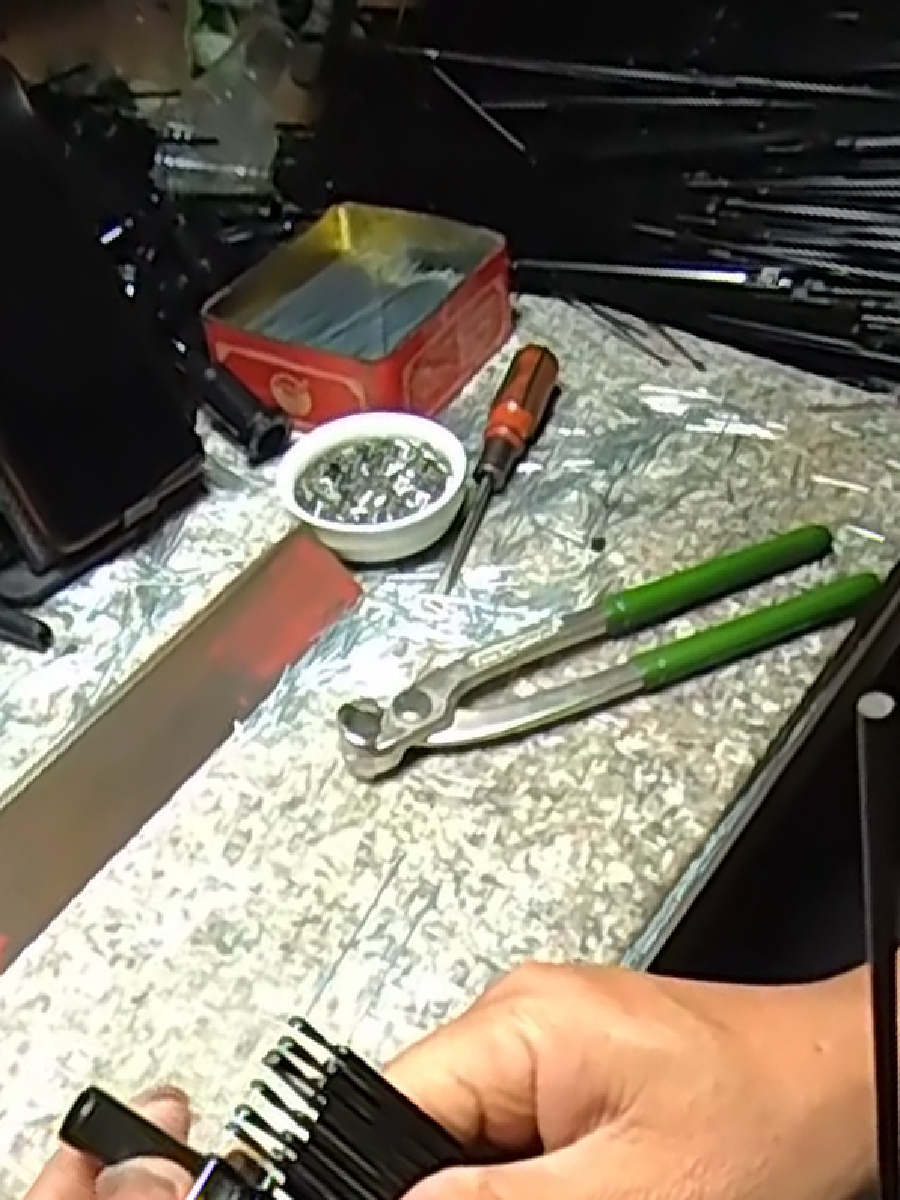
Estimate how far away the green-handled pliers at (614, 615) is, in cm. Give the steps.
Edge pixels: (345, 762), (816, 526)
Real span parallel to the image plane ≈ 18.4 cm
Span in pixels = √((816 − 345)² + (762 − 526)²) = 527 px
Focal length ≈ 1180 px
Distance = focal length × real span ÷ span in pixels = 1180 × 18.4 ÷ 527 = 41.2 cm
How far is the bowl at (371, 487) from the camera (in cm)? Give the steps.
Edge pixels: (276, 484), (465, 484)
Real span parallel to the image plane ≈ 7.6 cm
Span in pixels = 465 − 276 = 189 px
Distance = focal length × real span ÷ span in pixels = 1180 × 7.6 ÷ 189 = 47.4 cm
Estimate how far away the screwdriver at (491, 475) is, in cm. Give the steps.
Edge pixels: (546, 347), (438, 590)
Real span parallel to the image plane ≈ 10.9 cm
Span in pixels = √((546 − 438)² + (590 − 347)²) = 266 px
Distance = focal length × real span ÷ span in pixels = 1180 × 10.9 ÷ 266 = 48.4 cm
